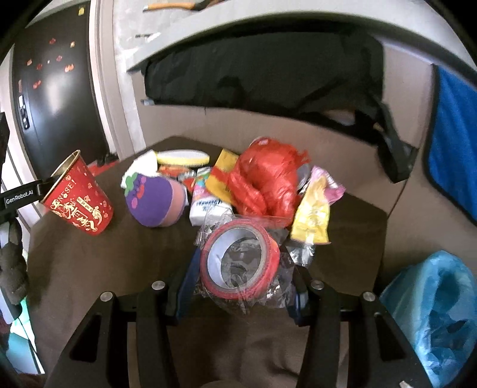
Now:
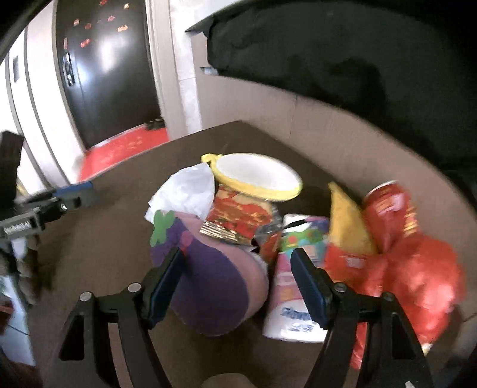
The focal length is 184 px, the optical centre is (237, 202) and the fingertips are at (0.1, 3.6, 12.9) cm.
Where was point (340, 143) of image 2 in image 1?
[237, 130]
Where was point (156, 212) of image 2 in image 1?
[126, 178]
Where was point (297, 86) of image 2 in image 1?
[202, 102]
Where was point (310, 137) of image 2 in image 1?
[219, 133]
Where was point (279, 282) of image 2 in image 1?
[194, 194]
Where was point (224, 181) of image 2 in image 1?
[162, 161]
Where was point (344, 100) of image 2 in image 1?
[229, 102]
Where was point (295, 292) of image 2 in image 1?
[202, 195]
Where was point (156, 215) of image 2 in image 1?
[126, 180]
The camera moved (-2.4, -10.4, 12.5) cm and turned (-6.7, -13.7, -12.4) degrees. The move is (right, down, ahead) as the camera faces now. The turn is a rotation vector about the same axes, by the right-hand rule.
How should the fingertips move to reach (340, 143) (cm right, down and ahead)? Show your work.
In image 1: (237, 130)
Lens distortion: too large to triangulate
Depth: about 21.0 cm
Right of the camera: about 14.0 cm
Down from the camera: about -7.9 cm
From the fingertips = (right, down, depth) - fingertips = (14.0, -7.9, 21.0) - (0.1, 3.6, 12.9) = (13.9, -11.5, 8.1) cm
Would closing now pinch that exact spot? no
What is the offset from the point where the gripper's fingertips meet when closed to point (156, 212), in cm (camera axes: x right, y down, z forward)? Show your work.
In image 1: (126, 178)
Lens distortion: too large to triangulate
Depth: about 13.8 cm
Right of the camera: about -6.5 cm
Down from the camera: about 0.8 cm
From the fingertips = (right, down, depth) - fingertips = (-6.5, 0.8, 13.8) - (0.1, 3.6, 12.9) = (-6.6, -2.8, 0.9) cm
Would closing now pinch that exact spot? no
